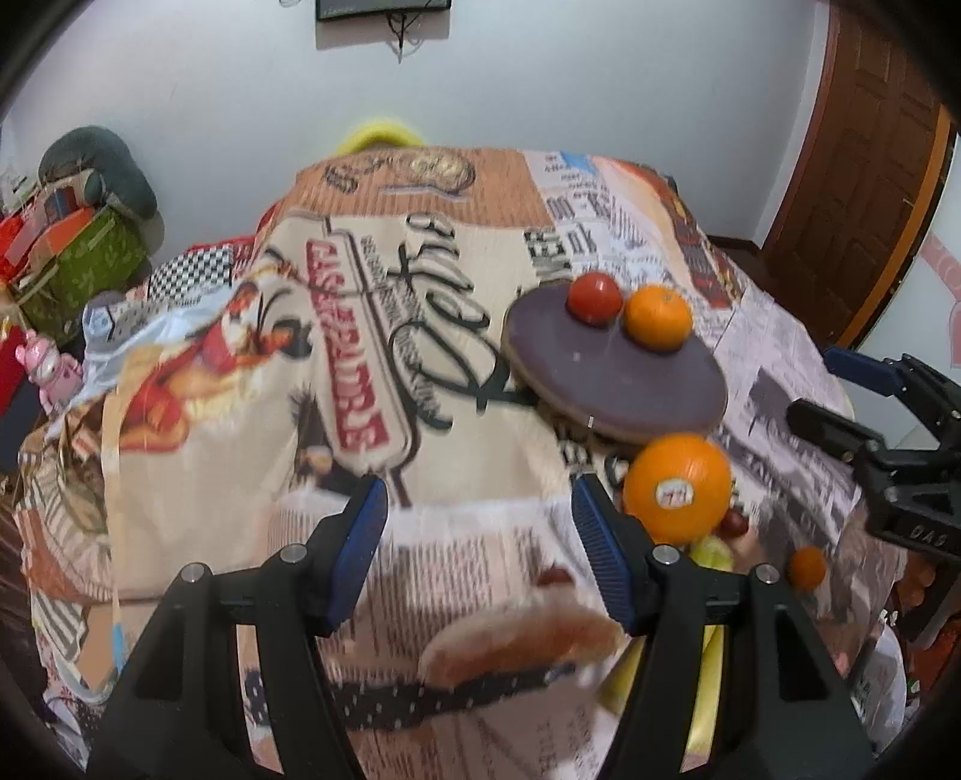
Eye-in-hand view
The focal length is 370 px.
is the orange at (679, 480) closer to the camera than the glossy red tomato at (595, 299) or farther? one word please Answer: closer
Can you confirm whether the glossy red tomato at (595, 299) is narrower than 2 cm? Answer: no
